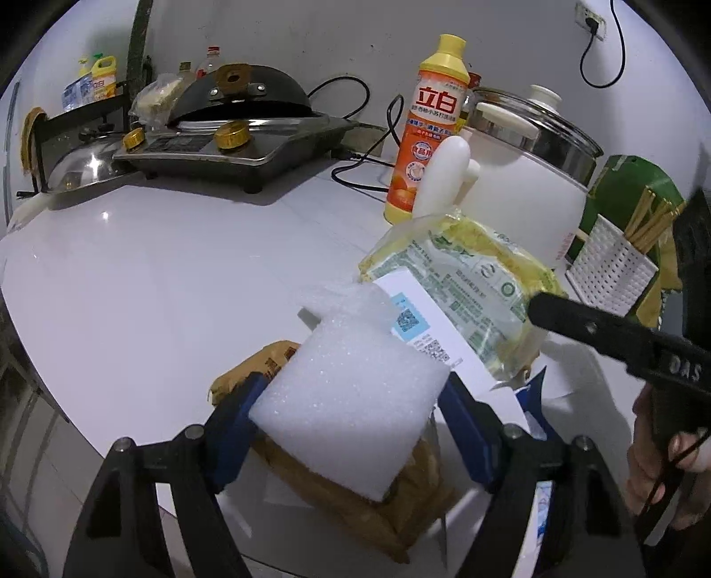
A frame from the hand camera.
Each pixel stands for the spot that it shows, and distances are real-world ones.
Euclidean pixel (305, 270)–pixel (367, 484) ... 17.2 cm
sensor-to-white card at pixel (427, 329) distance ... 16.8 cm
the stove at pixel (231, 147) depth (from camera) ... 24.2 cm
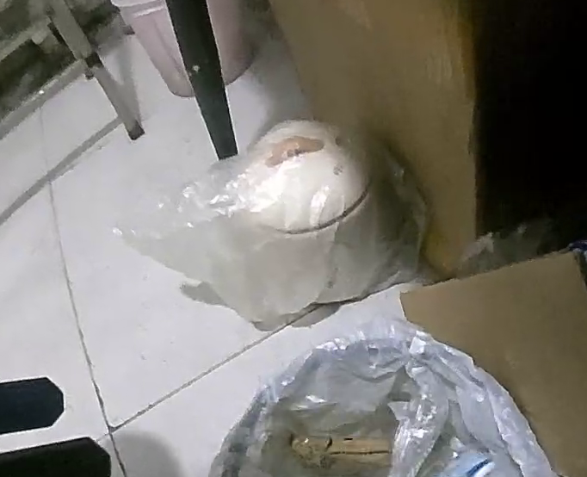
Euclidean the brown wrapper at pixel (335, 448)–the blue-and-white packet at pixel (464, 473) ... 10.4 cm
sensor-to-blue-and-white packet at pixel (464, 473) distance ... 35.6 cm
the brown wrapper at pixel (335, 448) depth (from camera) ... 38.8 cm
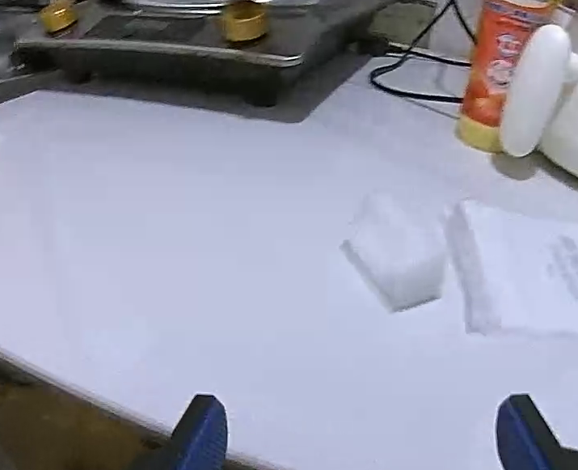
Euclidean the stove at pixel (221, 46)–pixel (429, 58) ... 37.7 cm
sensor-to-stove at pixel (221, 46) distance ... 37.8 cm
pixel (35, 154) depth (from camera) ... 36.0 cm
